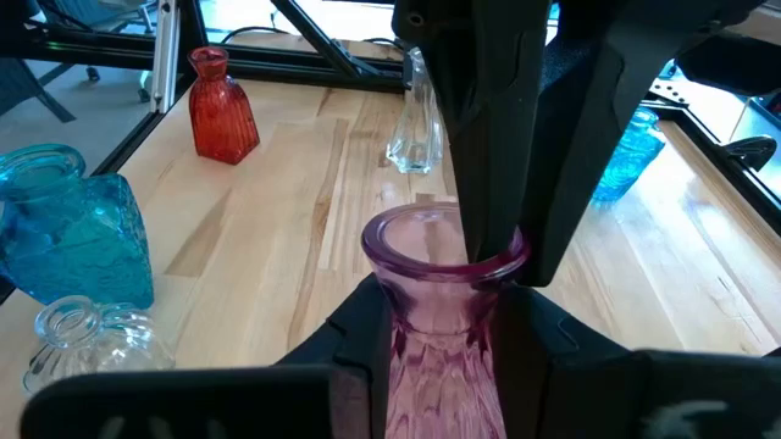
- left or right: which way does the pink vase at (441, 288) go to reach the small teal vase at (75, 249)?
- left
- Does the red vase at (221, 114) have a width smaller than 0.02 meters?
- no
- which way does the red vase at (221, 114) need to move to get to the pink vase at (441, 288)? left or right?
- right
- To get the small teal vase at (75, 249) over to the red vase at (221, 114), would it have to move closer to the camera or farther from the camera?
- farther
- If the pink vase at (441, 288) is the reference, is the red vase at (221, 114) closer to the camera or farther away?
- farther
